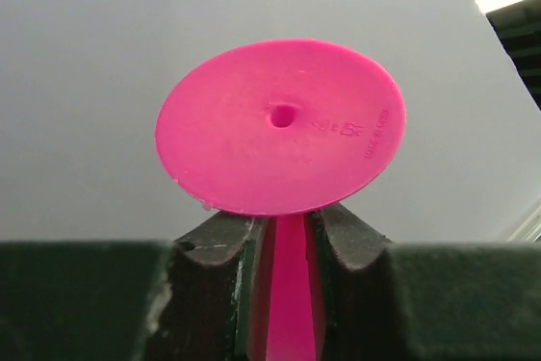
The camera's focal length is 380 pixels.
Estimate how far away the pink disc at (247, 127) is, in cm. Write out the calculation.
Physical span ≈ 7.5 cm
Edges: (156, 127), (403, 127)
Span in the image = 403 - 156 = 247 px
Distance = focal length · physical span / span in the image = 380 · 7.5 / 247 = 11.5 cm
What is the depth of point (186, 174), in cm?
10.6
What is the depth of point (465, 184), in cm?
61.2
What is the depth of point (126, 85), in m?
0.489
